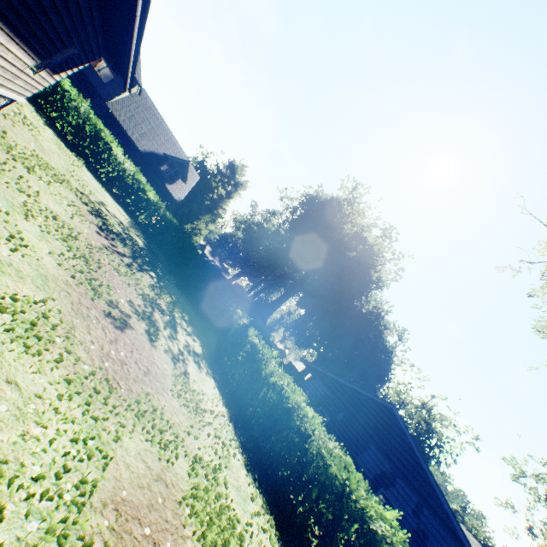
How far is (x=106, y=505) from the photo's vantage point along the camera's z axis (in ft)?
10.5

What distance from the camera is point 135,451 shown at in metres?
4.32

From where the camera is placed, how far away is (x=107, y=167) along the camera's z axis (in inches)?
733

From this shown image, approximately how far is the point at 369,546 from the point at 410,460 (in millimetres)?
8342

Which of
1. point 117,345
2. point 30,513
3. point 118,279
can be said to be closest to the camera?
point 30,513

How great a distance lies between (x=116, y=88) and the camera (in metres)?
24.5

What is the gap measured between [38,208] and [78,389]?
555 cm

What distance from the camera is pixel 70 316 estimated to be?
523 centimetres

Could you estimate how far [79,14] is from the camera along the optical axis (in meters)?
6.54

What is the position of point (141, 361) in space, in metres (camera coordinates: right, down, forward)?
(-3.08, 2.06, 6.38)

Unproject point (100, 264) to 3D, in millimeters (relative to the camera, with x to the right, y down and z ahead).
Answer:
(-5196, -269, 8211)

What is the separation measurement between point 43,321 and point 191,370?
509 centimetres

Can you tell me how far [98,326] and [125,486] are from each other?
327cm

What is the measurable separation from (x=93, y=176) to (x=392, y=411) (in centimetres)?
2237

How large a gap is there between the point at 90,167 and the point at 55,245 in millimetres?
14602

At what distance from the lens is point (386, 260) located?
32938 mm

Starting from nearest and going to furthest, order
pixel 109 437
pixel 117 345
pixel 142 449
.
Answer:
pixel 109 437 < pixel 142 449 < pixel 117 345

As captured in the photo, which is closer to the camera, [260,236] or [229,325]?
[229,325]

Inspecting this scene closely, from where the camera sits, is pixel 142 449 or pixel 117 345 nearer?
pixel 142 449

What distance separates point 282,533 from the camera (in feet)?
22.0

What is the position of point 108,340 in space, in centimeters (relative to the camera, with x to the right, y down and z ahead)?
(-352, 144, 585)

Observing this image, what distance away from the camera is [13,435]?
291 centimetres

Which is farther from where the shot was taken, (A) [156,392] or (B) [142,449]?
(A) [156,392]
